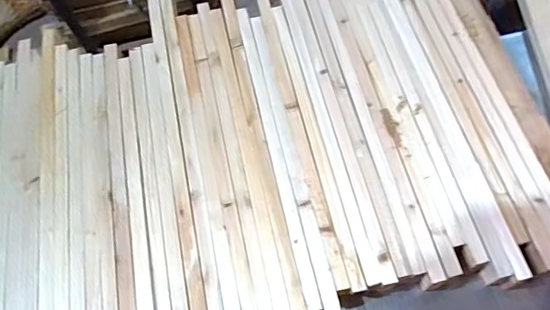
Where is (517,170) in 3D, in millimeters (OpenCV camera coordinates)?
(316, 20, 544)

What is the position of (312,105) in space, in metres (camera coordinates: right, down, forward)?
(0.055, -0.070, 0.617)

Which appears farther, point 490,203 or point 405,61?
point 405,61

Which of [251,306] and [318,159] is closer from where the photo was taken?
[251,306]

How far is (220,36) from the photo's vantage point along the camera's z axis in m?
0.692

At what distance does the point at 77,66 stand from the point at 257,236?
0.394 m

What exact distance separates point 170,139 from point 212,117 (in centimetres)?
6.6

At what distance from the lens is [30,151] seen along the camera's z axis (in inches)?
23.75

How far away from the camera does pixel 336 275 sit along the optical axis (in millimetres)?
499

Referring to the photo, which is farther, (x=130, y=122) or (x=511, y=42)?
(x=511, y=42)

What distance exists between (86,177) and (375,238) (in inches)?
15.12

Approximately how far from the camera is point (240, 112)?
62.2 cm

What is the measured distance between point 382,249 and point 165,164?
1.001ft

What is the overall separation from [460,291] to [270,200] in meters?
0.269

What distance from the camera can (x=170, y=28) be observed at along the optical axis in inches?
27.64

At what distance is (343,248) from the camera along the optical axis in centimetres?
51.5

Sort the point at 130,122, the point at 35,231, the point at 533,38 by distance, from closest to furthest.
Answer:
the point at 35,231, the point at 130,122, the point at 533,38

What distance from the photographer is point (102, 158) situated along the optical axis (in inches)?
23.29

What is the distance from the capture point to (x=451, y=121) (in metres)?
0.587

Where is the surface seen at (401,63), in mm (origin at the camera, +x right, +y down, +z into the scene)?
(190, -137, 641)

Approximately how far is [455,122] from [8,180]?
606 millimetres

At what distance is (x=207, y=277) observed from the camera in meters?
0.508

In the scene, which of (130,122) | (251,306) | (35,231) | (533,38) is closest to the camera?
(251,306)
